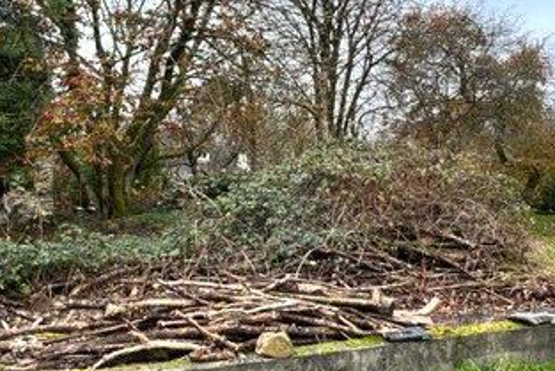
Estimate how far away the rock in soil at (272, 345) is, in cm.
445.3
